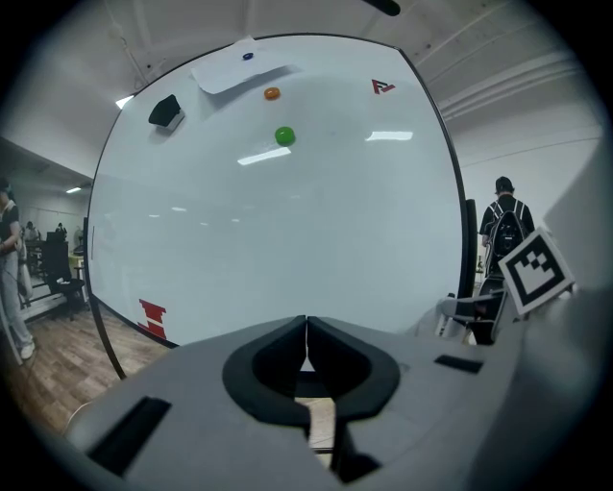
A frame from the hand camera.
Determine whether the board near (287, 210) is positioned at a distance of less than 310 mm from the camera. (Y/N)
Y
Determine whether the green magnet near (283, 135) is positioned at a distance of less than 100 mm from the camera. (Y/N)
N
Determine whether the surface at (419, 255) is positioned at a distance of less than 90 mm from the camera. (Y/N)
N
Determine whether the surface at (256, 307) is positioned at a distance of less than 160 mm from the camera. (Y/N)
N
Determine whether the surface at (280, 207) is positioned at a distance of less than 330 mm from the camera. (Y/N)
Y
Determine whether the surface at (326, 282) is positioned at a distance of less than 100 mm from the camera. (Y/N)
N
